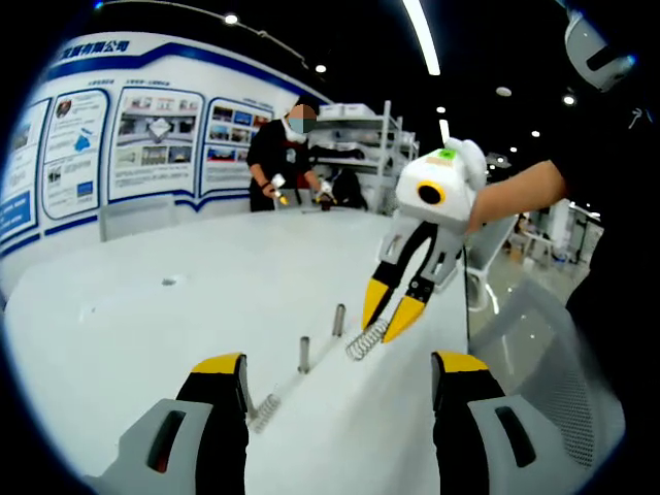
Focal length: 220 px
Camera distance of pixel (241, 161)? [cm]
Approximately 223.5 cm
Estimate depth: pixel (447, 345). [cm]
Approximately 32.4 cm
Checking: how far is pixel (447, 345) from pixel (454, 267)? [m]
Approximately 0.224 m
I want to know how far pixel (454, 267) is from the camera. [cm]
Approximately 18.2 cm
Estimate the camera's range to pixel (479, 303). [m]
Approximately 1.003 m
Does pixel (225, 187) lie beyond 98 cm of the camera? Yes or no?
Yes
